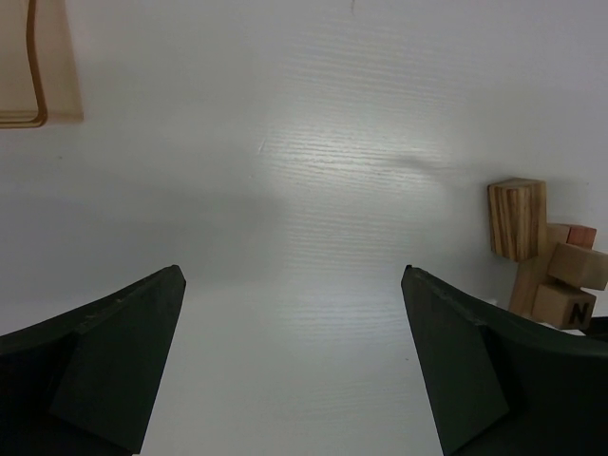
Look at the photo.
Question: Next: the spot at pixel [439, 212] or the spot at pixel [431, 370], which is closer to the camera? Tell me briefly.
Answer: The spot at pixel [431, 370] is the nearer one.

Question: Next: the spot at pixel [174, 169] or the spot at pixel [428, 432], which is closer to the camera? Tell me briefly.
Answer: The spot at pixel [174, 169] is the nearer one.

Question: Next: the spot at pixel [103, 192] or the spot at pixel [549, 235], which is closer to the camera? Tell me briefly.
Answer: The spot at pixel [103, 192] is the nearer one.

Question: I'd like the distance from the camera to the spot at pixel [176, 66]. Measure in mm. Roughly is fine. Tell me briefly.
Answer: Looks like 231 millimeters.

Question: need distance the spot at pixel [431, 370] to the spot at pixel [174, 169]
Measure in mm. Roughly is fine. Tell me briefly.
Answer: 199 millimeters

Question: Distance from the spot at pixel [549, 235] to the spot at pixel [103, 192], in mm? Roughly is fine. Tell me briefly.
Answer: Close to 345 millimeters.

